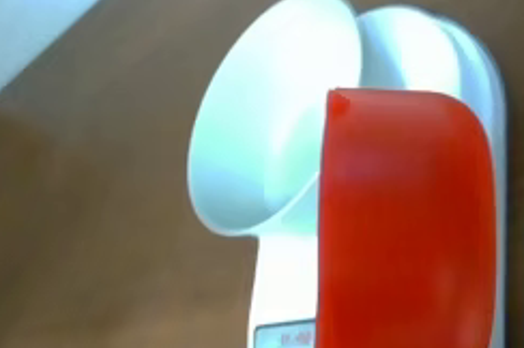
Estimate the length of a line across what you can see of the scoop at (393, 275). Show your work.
Actual span ~ 2.6 cm
Opposite edges: (318, 272), (493, 280)
Apparent span = sqrt((493 - 318)**2 + (280 - 272)**2) = 175 px
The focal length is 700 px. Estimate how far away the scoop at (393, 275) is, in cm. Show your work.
Distance = focal length * actual span / apparent span = 700 * 2.6 / 175 = 10.4 cm
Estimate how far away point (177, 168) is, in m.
0.550
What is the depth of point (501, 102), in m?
0.317
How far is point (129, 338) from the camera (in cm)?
52.1
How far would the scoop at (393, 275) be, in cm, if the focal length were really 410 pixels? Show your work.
Distance = focal length * actual span / apparent span = 410 * 2.6 / 175 = 6.1 cm
